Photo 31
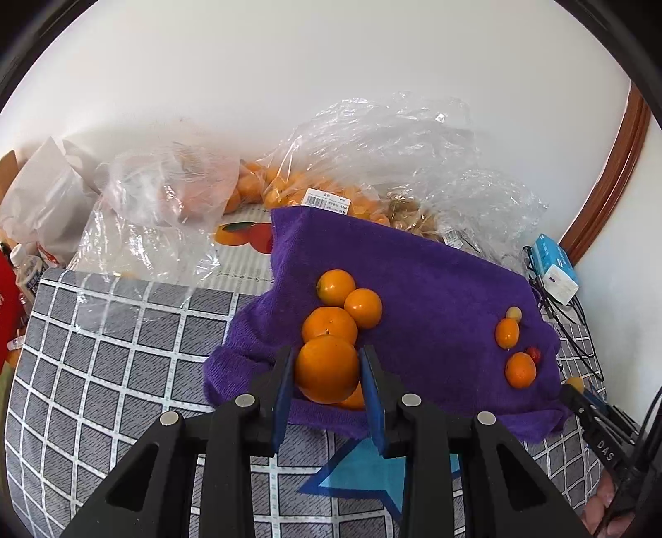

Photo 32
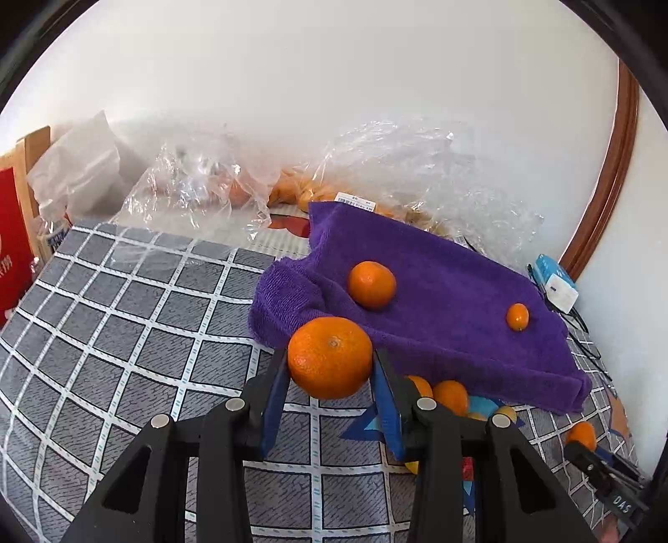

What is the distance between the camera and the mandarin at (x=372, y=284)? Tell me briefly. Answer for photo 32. Roughly 203 millimetres.
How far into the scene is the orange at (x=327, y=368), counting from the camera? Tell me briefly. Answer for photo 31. Approximately 105 millimetres.
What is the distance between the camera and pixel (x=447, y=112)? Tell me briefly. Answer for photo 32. Roughly 336 millimetres.
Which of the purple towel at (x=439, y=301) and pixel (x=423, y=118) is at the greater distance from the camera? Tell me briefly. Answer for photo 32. Pixel (x=423, y=118) is deeper.
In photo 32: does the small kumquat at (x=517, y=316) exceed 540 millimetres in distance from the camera No
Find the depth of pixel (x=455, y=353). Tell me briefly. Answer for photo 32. Approximately 163 millimetres.
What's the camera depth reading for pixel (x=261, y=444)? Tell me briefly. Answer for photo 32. Around 63 millimetres.
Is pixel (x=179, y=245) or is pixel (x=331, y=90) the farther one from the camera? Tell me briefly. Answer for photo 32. Pixel (x=331, y=90) is further away.
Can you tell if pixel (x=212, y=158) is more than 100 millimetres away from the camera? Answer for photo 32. Yes
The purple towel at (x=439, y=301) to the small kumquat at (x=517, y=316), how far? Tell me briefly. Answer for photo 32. Best guess: 112 millimetres.
